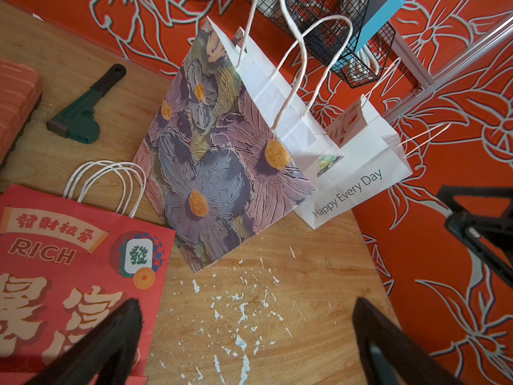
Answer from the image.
Report the distance the floral paper bag at column 217, row 159 lies ahead of the fingertips along the gripper's heading.
a. 38.7 cm b. 17.9 cm
b
Is the red paper bag at column 44, row 266 still farther away than 24 cm along the line the tool tip is pointing?
a. No b. Yes
a
teleop check: sideways distance from claw to the floral paper bag at column 217, row 159?
a. right: 3.3 cm b. left: 3.3 cm
b
Left/right offset of the red paper bag at column 44, row 266 with respect to the end effector?
a. left: 23.8 cm b. right: 23.8 cm
a
